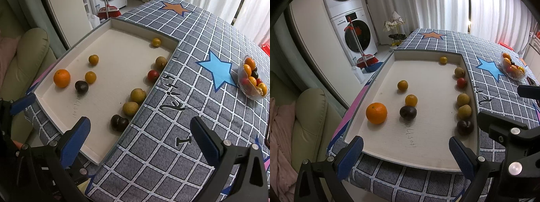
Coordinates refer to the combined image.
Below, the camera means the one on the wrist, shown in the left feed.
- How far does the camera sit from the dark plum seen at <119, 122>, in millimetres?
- I'd say 170 millimetres.
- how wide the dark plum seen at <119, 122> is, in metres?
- Just about 0.026 metres.
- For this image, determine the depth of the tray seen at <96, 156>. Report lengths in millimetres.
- That's 156 millimetres.
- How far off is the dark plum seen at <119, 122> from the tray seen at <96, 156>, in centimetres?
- About 7.2 centimetres.
